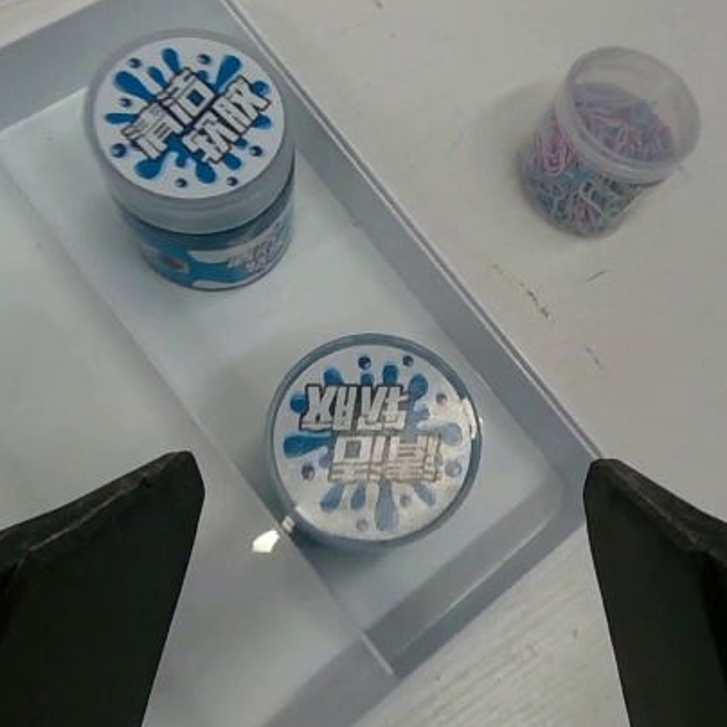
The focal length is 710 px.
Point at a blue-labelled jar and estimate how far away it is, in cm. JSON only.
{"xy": [186, 116], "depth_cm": 22.0}
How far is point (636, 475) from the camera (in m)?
0.13
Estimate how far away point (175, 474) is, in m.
0.14
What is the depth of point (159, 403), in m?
0.27
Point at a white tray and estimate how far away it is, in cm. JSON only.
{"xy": [29, 364], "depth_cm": 26.1}
